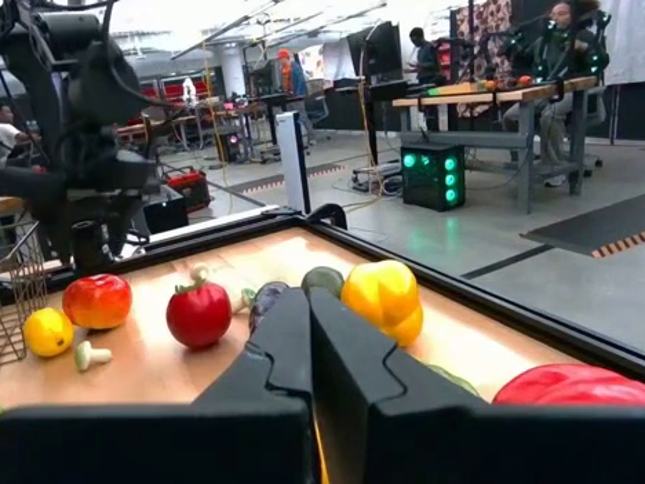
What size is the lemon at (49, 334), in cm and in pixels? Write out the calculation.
Physical span ≈ 5.4 cm
Edges: (37, 311), (59, 354)
Span in the image = √((59 - 37)² + (354 - 311)²) = 48 px
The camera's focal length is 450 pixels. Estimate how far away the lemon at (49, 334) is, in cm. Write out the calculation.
Distance = focal length × physical span / span in the image = 450 × 5.4 / 48 = 50.6 cm
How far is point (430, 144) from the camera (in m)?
3.498
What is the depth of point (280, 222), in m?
0.883
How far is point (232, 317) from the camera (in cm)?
53.7
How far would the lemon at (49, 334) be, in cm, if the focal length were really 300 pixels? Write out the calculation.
Distance = focal length × physical span / span in the image = 300 × 5.4 / 48 = 33.8 cm
